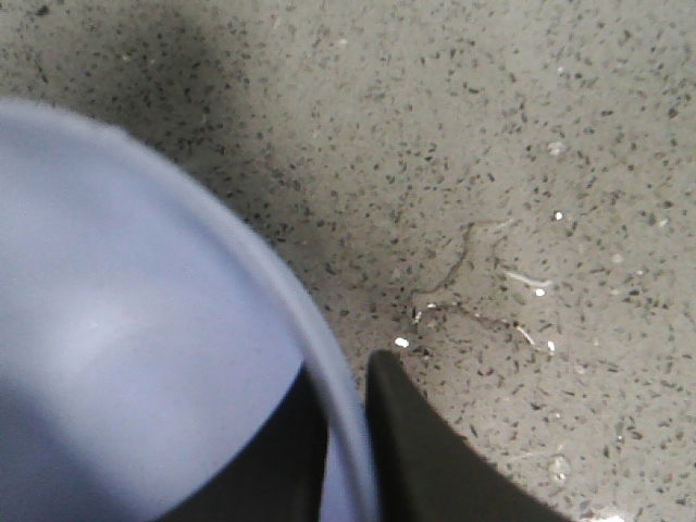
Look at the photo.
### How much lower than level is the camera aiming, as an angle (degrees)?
82 degrees

